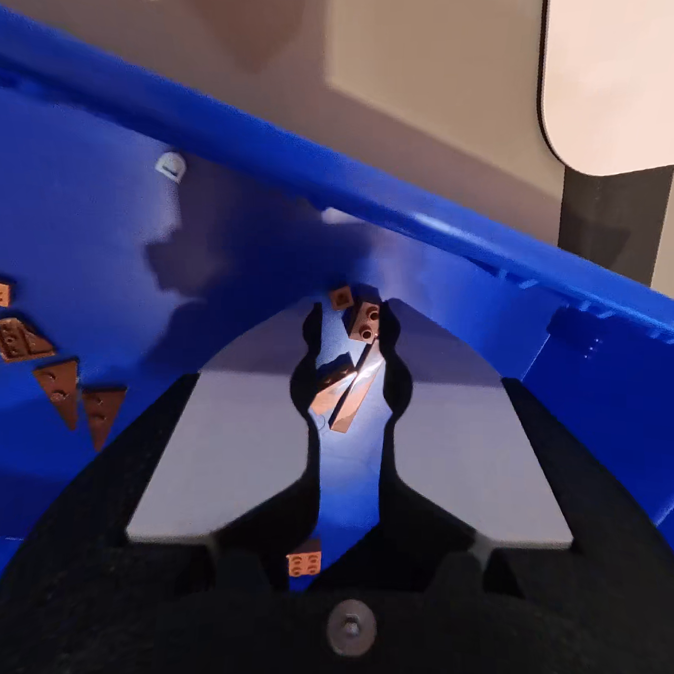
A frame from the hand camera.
Q1. Ranking the surface at [319, 576] and the small brown studded brick at pixel [366, 321] by distance from the camera, which comes out farther?
A1. The surface at [319, 576].

Q2. Please tell me the depth of the surface at [102, 132] as seen from the camera.
A2. 13.1 centimeters.

Q3. How far off is the tiny square brown tile at pixel [340, 297] from whoever took this picture?
A3. 16.3 centimeters.

Q4. Say the depth of the surface at [59, 236].
A4. 14.2 centimeters.

Q5. Give an estimate of the distance between the small brown studded brick at pixel [366, 321] and the tiny square brown tile at pixel [340, 297].
A5. 1.4 centimeters.

Q6. Work out how far the surface at [130, 490] is from the camera's viewpoint.
A6. 7.1 centimeters.

Q7. If I'm looking through this camera, how far away is the surface at [334, 39]?
A7. 13.0 centimeters.

Q8. What's the distance to the surface at [609, 155] from the camera position?
A8. 15.3 centimeters.

